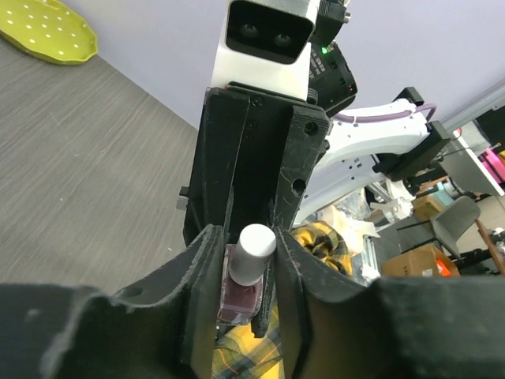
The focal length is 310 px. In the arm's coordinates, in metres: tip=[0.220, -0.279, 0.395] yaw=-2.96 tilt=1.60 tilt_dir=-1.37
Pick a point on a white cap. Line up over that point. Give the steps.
White cap: at (255, 248)
Spot straight below the gripper: (58, 372)
Error right in the image ~ -0.005 m, ignoring height (the point only appears right of the landing spot because of the viewpoint)
Error up in the image ~ -0.019 m, ignoring height (the point only appears above the landing spot because of the viewpoint)
Image right, in the arm's axes = (cos(yaw), sin(yaw)) = (cos(-2.96), sin(-2.96)) = (-0.984, -0.181)
Image up, in the arm's axes = (-sin(yaw), cos(yaw)) = (0.181, -0.984)
Move = error right * image right + error up * image up = -0.005 * (-0.984, -0.181) + (-0.019) * (0.181, -0.984) = (0.001, 0.020) m
Target = tip + move = (0.220, -0.279) + (0.001, 0.020) = (0.221, -0.259) m
Distance to move = sqrt(0.001**2 + 0.020**2) = 0.02002 m
Lined up before the move (within 0.02 m)? 0.02002 >= 0.02, so no
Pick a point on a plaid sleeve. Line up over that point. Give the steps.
Plaid sleeve: at (242, 355)
Spot straight below the gripper: (58, 372)
Error right in the image ~ 0.251 m
Error up in the image ~ 0.048 m
Image right, in the arm's axes = (cos(yaw), sin(yaw)) = (cos(-2.96), sin(-2.96)) = (-0.984, -0.181)
Image up, in the arm's axes = (-sin(yaw), cos(yaw)) = (0.181, -0.984)
Move = error right * image right + error up * image up = 0.251 * (-0.984, -0.181) + 0.048 * (0.181, -0.984) = (-0.238, -0.093) m
Target = tip + move = (0.220, -0.279) + (-0.238, -0.093) = (-0.018, -0.372) m
Distance to move = sqrt((-0.238)**2 + (-0.093)**2) = 0.256 m
Lined up before the move (within 0.02 m)? 0.256 >= 0.02, so no
